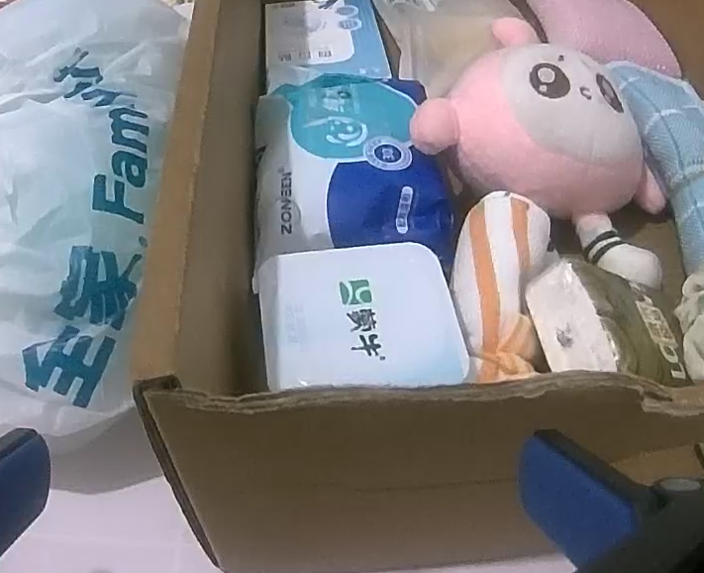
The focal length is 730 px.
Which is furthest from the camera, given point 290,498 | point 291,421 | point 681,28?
point 681,28

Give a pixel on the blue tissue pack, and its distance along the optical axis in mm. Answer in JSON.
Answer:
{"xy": [352, 175], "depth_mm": 304}

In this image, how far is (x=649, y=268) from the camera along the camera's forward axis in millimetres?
300

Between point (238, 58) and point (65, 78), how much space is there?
0.076 metres

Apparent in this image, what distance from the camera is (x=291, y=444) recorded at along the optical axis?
17.1 cm

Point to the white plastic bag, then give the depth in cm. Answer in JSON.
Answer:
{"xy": [35, 215], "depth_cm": 22.7}

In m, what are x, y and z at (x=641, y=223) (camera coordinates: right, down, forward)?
(0.143, -0.030, 0.347)

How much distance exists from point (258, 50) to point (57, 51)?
14.7 centimetres

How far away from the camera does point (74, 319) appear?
0.227m

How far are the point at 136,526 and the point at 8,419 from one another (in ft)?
0.208

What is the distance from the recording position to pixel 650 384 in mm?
159

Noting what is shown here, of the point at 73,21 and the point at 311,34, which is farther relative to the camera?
the point at 311,34

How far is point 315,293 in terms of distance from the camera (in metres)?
0.244

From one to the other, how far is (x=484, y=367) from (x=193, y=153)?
11.7 centimetres

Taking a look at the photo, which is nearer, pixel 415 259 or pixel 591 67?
pixel 415 259

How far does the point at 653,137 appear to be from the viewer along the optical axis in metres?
0.327

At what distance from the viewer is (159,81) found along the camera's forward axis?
28.8 centimetres

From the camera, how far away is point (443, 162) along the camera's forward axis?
1.055 feet

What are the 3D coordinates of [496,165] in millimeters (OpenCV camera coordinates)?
(61, -50, 305)
